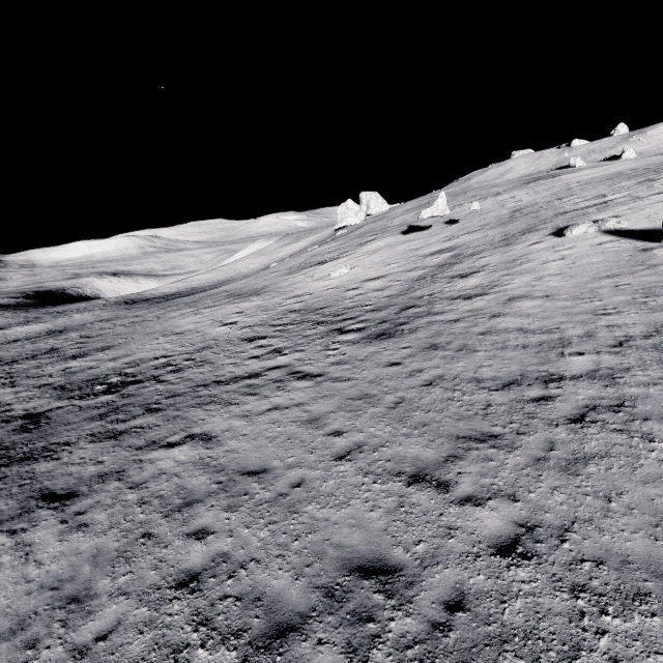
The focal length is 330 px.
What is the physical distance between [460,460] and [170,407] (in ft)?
37.5

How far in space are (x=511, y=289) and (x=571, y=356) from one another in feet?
23.1

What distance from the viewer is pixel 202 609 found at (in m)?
5.69

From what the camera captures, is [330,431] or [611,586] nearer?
[611,586]

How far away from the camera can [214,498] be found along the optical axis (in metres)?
8.20

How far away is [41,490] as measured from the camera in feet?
32.8

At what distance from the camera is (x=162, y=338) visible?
26.2 meters

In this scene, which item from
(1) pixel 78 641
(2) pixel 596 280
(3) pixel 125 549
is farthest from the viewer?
(2) pixel 596 280

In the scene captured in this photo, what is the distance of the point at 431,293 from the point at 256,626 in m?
17.3

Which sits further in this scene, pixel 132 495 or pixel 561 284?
pixel 561 284

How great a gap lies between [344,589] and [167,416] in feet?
33.0

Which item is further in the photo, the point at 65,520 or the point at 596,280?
the point at 596,280

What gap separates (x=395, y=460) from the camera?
8117 mm

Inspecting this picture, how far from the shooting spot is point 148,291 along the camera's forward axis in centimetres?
7744

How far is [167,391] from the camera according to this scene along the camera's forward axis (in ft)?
51.1

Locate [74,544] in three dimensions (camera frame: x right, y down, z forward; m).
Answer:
(-5.99, 4.95, 7.71)

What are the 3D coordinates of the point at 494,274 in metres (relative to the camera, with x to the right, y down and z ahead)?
(9.45, -3.33, 19.20)

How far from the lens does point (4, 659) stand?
219 inches

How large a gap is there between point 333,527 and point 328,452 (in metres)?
2.37

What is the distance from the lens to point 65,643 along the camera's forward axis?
18.4 feet

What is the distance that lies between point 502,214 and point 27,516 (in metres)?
36.4

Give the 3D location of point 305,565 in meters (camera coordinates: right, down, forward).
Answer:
(-0.48, 4.28, 6.07)

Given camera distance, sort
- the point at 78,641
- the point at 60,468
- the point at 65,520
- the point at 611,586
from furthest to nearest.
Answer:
the point at 60,468 > the point at 65,520 > the point at 78,641 > the point at 611,586
